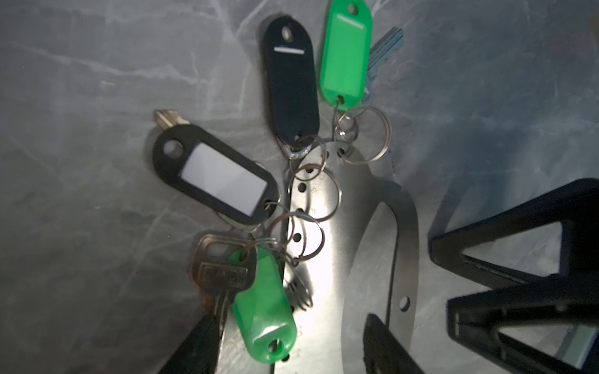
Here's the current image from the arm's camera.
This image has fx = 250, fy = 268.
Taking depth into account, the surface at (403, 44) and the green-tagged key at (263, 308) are 13.6cm apart.
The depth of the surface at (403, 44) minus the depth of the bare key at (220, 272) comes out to 3.2cm.
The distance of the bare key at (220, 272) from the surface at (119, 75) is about 7.4cm.
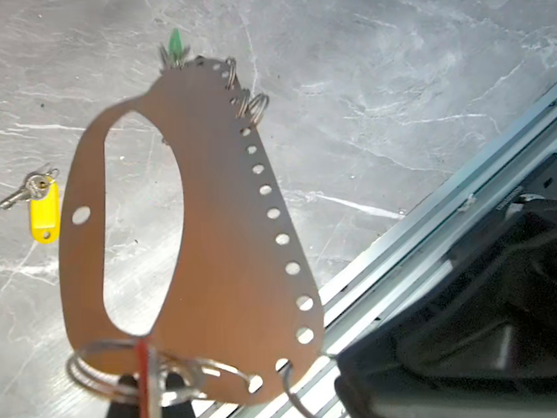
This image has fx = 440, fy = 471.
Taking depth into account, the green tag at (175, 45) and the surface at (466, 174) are 35.3cm apart.
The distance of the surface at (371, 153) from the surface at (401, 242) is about 9.3cm.
